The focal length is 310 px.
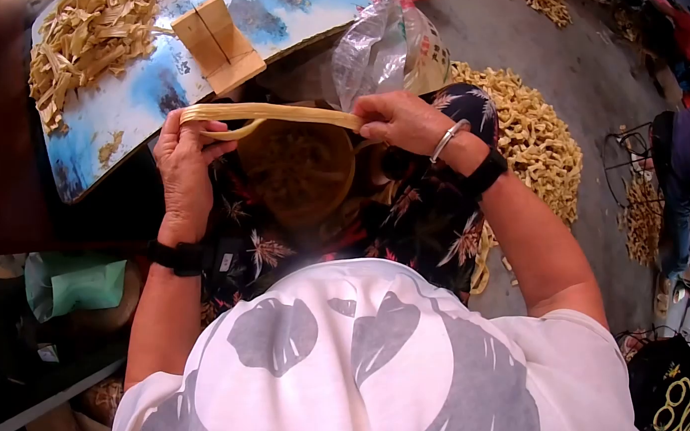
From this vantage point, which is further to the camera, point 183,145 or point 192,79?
point 192,79

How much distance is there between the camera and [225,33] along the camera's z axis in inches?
13.53

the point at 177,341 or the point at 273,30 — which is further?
the point at 273,30

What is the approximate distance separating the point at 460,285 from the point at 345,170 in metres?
0.316

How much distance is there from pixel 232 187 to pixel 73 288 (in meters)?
0.456

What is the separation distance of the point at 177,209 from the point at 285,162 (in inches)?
16.93

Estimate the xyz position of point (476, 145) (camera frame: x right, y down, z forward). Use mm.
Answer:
(137, -74, 291)

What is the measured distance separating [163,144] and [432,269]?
1.259 ft

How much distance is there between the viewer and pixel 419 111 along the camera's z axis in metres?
0.308

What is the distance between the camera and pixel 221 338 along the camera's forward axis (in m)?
0.222

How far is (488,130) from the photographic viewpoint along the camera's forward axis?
411 millimetres

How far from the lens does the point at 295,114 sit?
33.5cm

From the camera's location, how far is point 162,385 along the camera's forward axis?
0.674 feet

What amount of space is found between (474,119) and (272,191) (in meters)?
0.444

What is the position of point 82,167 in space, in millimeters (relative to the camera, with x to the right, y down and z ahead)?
(-368, -82, 317)

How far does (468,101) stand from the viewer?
410mm

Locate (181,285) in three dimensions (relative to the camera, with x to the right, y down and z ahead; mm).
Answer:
(-168, 71, 278)

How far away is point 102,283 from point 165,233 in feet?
1.573

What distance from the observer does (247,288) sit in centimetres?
42.2

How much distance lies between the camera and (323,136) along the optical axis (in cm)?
68.6
